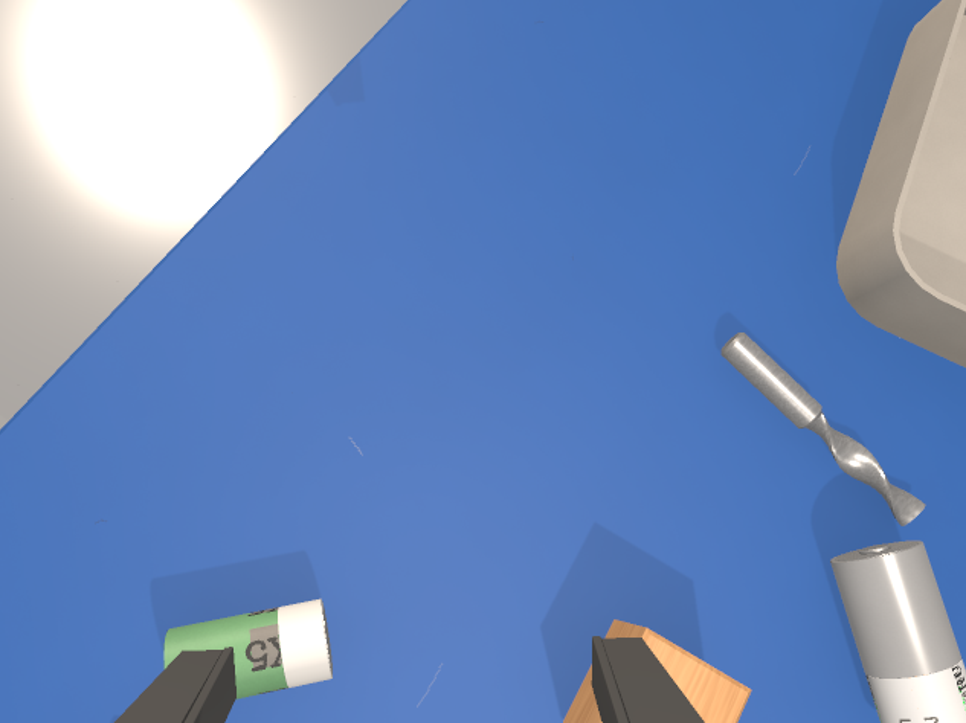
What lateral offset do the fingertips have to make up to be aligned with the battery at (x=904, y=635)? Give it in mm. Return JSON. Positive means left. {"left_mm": -162}
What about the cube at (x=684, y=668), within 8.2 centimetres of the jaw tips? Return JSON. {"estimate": false}
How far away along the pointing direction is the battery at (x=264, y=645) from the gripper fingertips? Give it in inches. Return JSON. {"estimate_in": 4.5}
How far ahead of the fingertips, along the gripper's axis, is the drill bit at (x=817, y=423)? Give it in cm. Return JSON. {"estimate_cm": 18.1}
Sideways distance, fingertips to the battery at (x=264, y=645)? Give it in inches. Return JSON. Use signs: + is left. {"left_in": 2.1}
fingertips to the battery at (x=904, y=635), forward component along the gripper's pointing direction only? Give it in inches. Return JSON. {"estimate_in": 5.3}
